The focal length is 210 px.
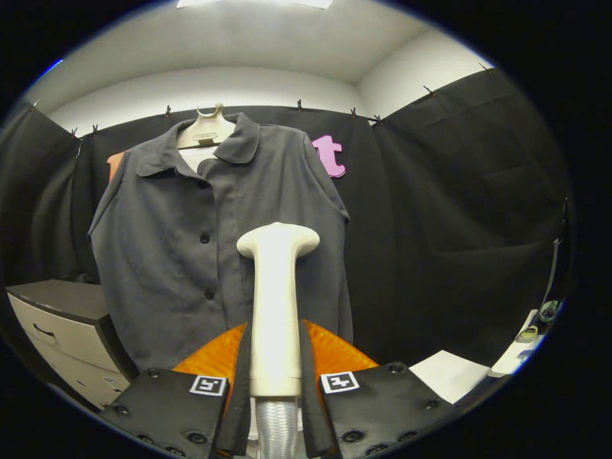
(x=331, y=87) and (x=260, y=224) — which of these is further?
(x=331, y=87)

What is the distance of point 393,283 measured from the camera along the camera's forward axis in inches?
47.85

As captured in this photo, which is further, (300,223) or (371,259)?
(371,259)

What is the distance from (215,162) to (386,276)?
1.200 meters

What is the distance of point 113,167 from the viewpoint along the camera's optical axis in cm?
72.3

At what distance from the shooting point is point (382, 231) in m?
1.235

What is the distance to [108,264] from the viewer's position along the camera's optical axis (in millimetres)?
214

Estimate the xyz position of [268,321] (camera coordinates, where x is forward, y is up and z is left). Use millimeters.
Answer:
(111, -62, 21)

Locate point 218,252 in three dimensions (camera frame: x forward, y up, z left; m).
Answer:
(0.293, -0.039, 0.130)

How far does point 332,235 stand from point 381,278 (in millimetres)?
1022

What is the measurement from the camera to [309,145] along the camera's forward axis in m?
0.395

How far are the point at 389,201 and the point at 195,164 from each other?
4.007 ft

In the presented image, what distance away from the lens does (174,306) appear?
25.4 cm

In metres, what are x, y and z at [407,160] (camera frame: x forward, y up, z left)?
(1.180, 0.513, -0.676)

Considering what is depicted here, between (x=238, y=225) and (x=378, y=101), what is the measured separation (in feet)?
8.073

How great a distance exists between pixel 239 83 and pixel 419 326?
2.598m

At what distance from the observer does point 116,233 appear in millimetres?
242

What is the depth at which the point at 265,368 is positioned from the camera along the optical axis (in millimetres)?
80

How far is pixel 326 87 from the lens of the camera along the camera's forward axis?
184.7cm

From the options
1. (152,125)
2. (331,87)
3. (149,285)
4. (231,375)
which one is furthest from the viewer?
(331,87)

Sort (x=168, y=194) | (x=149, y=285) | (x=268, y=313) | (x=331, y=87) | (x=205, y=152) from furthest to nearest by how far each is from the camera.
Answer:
1. (x=331, y=87)
2. (x=205, y=152)
3. (x=168, y=194)
4. (x=149, y=285)
5. (x=268, y=313)

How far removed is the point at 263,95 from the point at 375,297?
200.6cm

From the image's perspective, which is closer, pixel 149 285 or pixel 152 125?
pixel 149 285
